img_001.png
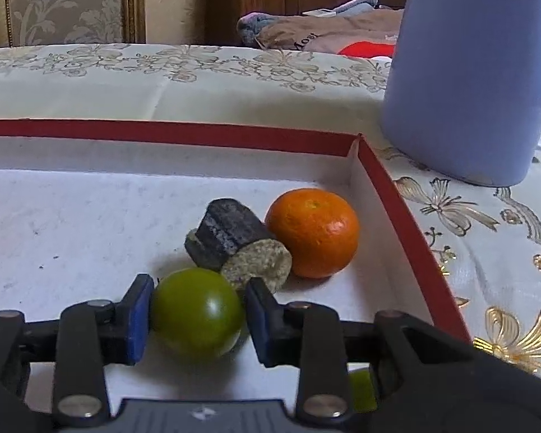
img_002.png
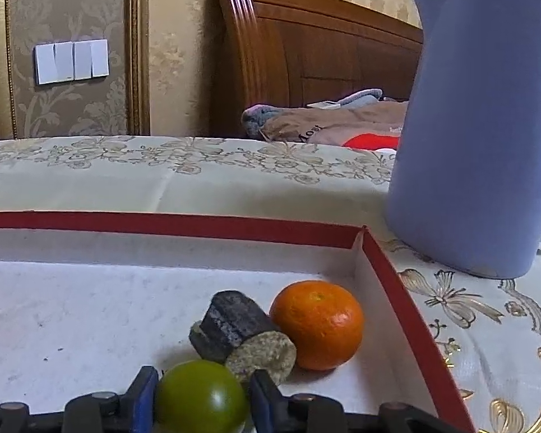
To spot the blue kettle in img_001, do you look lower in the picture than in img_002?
no

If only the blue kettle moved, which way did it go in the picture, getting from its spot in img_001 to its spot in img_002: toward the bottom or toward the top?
toward the bottom

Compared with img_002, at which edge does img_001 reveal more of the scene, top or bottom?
bottom

